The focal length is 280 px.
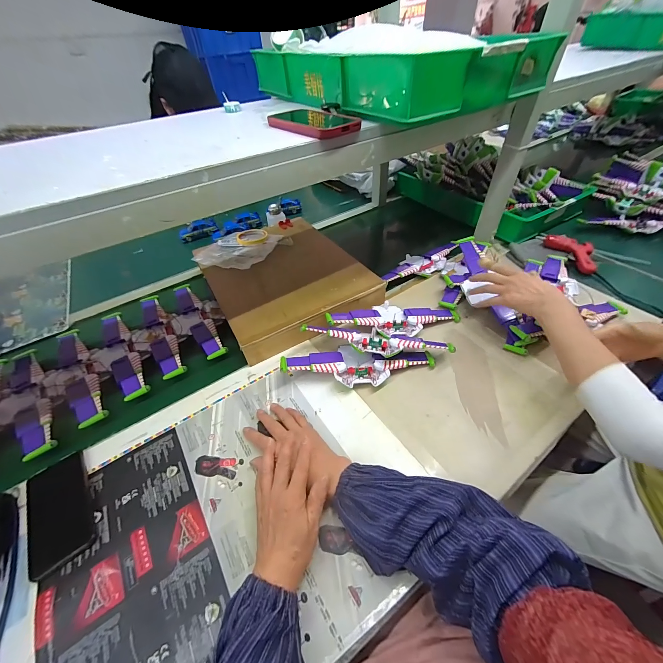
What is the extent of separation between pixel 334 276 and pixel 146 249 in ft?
2.173

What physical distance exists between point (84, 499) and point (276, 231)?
0.734 meters

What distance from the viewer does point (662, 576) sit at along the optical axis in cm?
44.4

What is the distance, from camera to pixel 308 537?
342 millimetres

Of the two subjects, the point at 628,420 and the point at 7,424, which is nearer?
the point at 628,420

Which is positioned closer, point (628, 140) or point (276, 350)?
point (276, 350)

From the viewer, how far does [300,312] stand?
0.609 meters

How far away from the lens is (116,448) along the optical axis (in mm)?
473

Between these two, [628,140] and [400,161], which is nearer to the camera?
[400,161]

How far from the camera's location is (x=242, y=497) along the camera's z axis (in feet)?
1.369

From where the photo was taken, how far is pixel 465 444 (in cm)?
45.5

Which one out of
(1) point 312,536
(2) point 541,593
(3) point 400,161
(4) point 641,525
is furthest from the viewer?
(3) point 400,161

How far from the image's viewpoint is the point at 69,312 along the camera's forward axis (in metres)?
0.742

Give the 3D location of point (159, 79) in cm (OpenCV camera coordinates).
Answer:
(-54.0, -79.0, 89.1)

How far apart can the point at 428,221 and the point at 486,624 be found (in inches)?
44.70

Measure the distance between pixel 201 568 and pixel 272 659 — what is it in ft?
0.489

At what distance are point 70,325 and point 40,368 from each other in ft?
0.544

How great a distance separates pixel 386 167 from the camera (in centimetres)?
98.2

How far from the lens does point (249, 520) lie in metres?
0.398

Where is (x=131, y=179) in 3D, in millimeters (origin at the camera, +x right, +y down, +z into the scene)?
(-239, -182, 340)

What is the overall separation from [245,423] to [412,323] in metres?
0.388

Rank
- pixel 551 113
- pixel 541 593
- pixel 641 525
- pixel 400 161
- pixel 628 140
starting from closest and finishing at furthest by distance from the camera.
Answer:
pixel 541 593
pixel 641 525
pixel 400 161
pixel 628 140
pixel 551 113

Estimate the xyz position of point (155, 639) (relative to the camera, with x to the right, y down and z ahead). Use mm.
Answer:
(-198, 347, 320)
